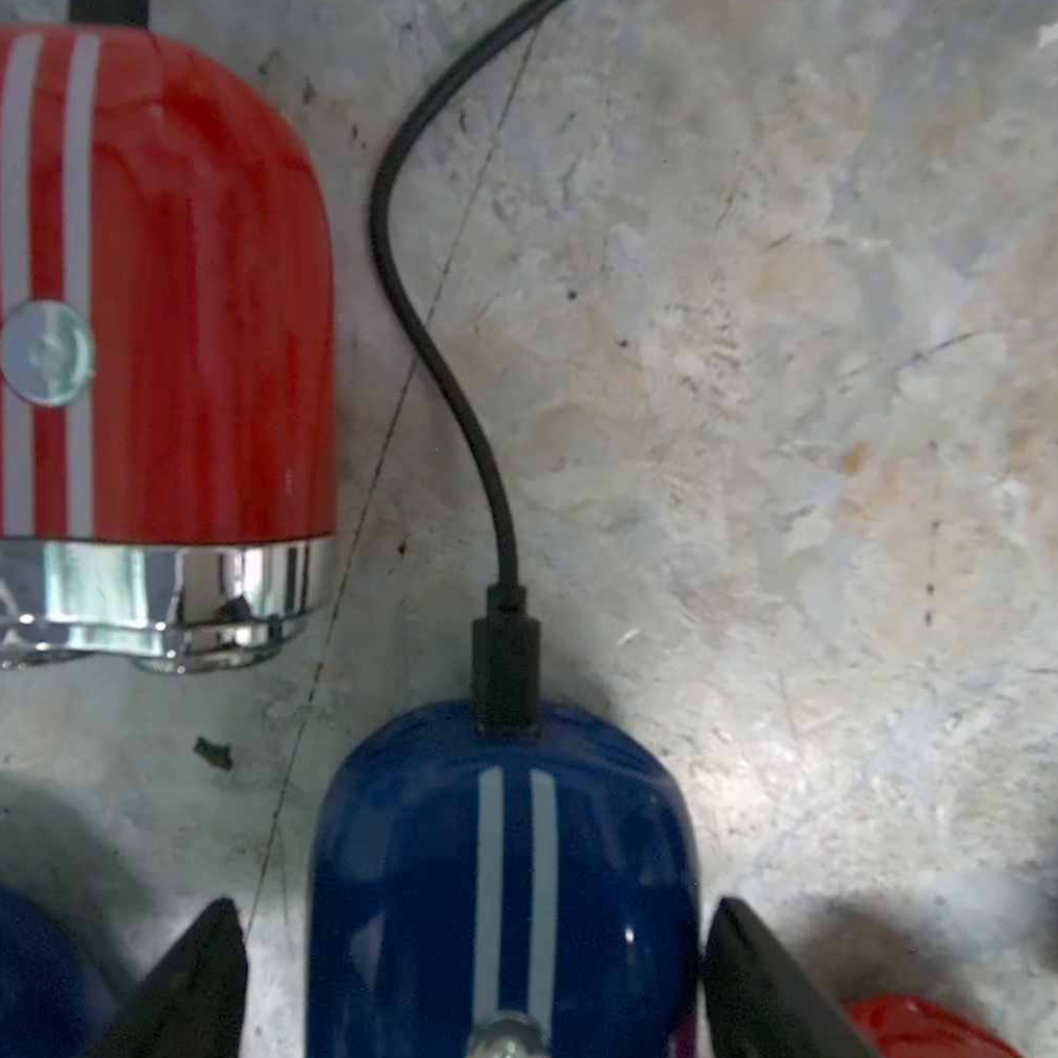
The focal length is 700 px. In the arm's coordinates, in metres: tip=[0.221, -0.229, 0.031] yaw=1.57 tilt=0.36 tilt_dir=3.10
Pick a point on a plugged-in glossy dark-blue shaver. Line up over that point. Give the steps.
Plugged-in glossy dark-blue shaver: at (589, 862)
Where the gripper would land: (473, 921)
Error right in the picture: about 0.014 m
Error up in the picture: about 0.012 m
Picture right, in the arm's axes = (cos(yaw), sin(yaw)) = (cos(1.57), sin(1.57)) = (0.001, 1.000)
Picture up, in the arm's axes = (-sin(yaw), cos(yaw)) = (-1.000, 0.001)
Move = error right * picture right + error up * picture up = 0.014 * (0.001, 1.000) + 0.012 * (-1.000, 0.001) = (-0.012, 0.014) m
Target = tip + move = (0.221, -0.229) + (-0.012, 0.014) = (0.209, -0.215) m
Distance to move = sqrt((-0.012)^2 + 0.014^2) = 0.018 m
Lined up before moving (within 0.02 m)? 0.018 < 0.02, so yes
